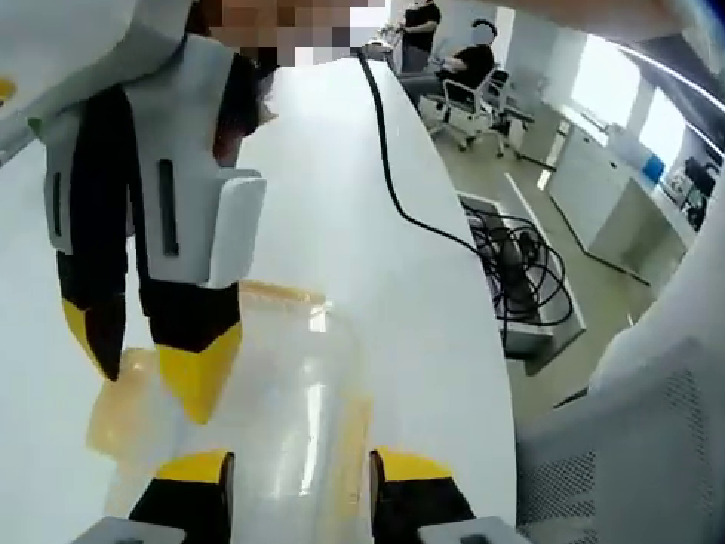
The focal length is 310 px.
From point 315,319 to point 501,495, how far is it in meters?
0.211

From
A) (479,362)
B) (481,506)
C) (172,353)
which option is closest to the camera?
(172,353)

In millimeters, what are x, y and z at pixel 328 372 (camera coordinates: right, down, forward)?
(-25, 75, 226)

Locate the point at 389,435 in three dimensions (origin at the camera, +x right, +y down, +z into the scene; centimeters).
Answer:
(2.2, 11.3, 19.9)

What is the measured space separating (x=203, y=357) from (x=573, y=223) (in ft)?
9.435

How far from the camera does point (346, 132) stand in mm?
534

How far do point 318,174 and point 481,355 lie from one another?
0.307m

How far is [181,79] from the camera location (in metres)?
0.054

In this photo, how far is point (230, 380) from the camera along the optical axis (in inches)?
8.18

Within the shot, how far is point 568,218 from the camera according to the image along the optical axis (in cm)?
228.7

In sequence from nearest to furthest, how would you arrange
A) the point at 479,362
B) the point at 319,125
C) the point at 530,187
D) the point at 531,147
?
the point at 479,362
the point at 319,125
the point at 530,187
the point at 531,147

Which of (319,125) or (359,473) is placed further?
(319,125)

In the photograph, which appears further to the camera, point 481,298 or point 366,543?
point 481,298

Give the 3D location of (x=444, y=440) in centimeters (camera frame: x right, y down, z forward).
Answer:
(6.4, 12.1, 20.1)

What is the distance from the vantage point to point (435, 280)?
12.13 inches

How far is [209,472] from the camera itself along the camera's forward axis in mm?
73

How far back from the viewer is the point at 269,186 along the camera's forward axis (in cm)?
38.3

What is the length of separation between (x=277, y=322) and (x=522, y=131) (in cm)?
347.5

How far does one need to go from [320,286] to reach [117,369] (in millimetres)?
191

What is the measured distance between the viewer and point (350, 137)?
0.520 m

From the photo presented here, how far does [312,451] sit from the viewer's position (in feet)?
0.601

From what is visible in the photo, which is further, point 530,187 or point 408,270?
point 530,187

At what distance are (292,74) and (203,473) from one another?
1089mm
